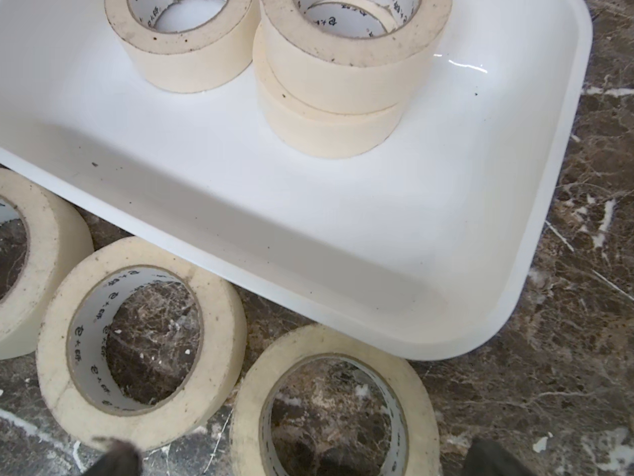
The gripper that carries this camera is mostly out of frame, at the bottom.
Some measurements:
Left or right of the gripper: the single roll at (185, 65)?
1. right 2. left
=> 2.
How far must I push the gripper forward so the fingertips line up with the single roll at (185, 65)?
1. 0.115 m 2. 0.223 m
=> 2.
